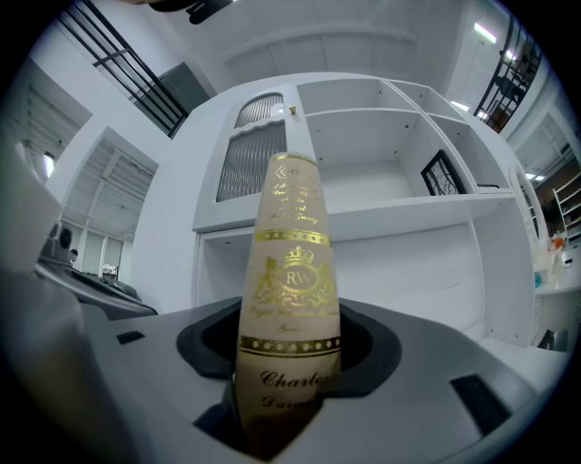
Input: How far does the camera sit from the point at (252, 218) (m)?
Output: Maybe 0.254 meters.
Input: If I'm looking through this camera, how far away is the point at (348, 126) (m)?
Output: The camera is 0.361 meters from the point at (348, 126).
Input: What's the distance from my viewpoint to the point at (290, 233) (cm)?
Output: 8.6 centimeters, roughly.
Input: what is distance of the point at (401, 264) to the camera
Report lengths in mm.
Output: 380 millimeters or so.
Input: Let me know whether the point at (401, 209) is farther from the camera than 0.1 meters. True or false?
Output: true
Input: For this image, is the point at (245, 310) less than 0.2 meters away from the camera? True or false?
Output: true
